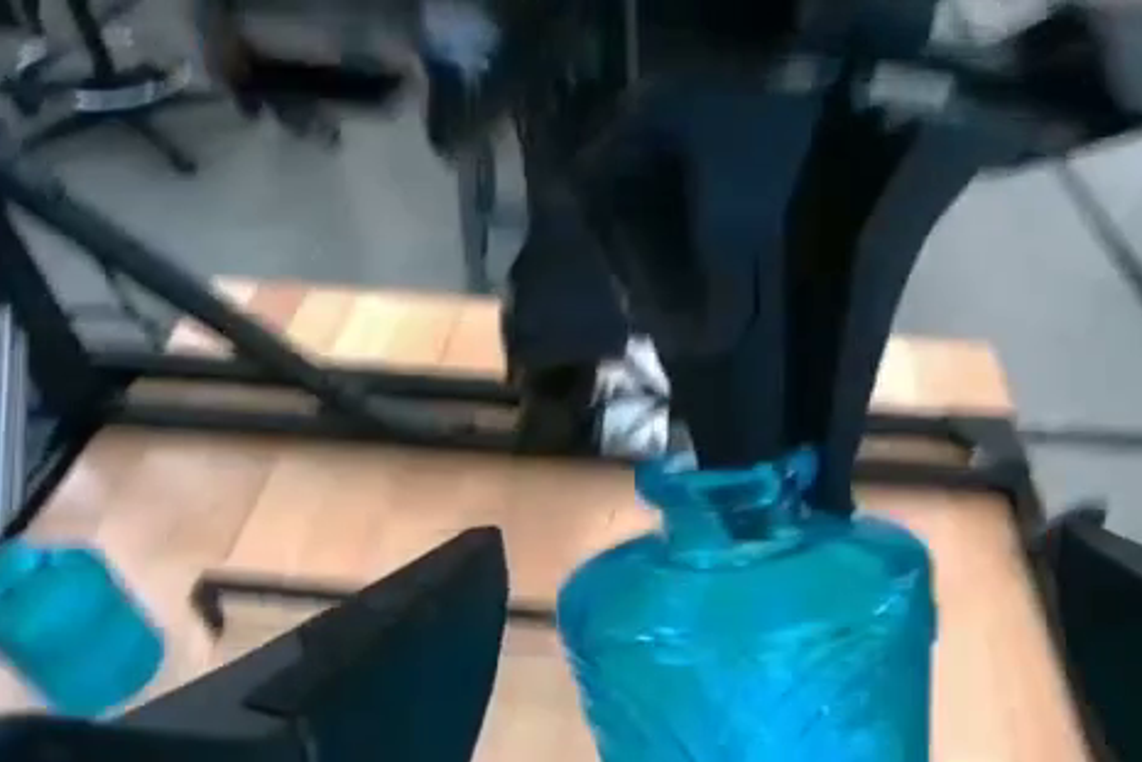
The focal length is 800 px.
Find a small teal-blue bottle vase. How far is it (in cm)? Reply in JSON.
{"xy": [746, 623], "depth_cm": 12.1}
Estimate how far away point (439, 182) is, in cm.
226.0
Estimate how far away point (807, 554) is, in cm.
13.2
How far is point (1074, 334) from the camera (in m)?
2.229
